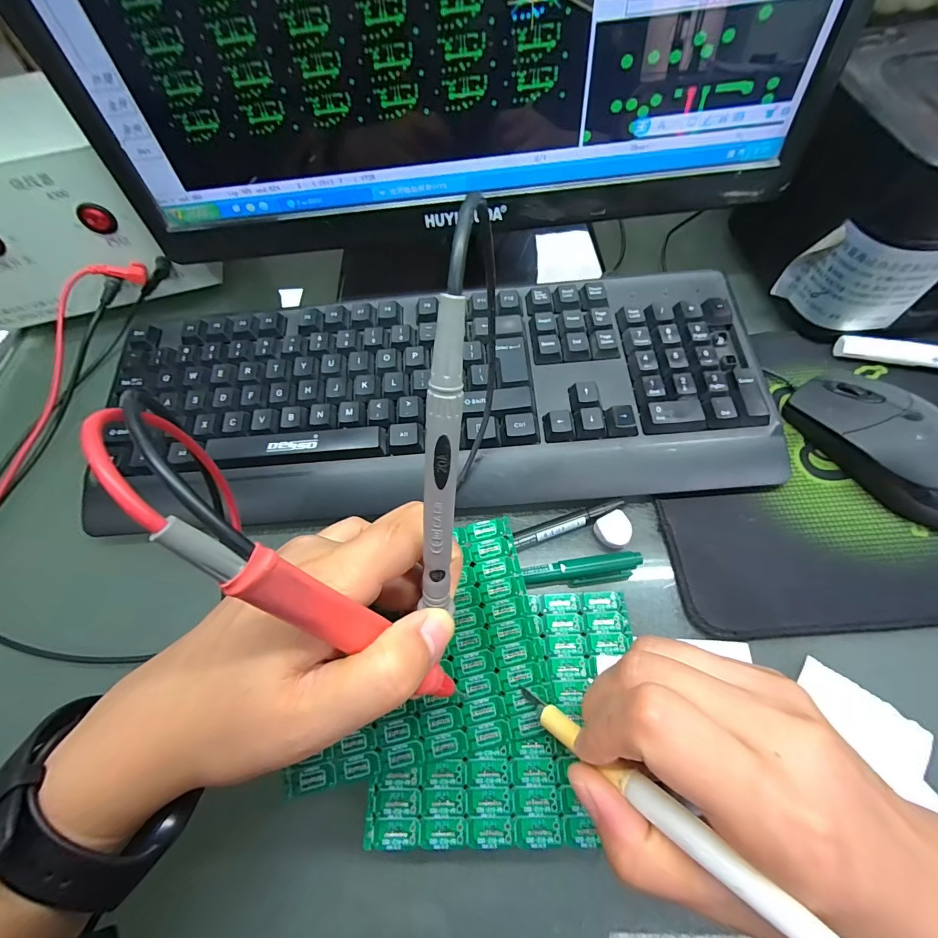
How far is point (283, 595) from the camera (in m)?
0.127
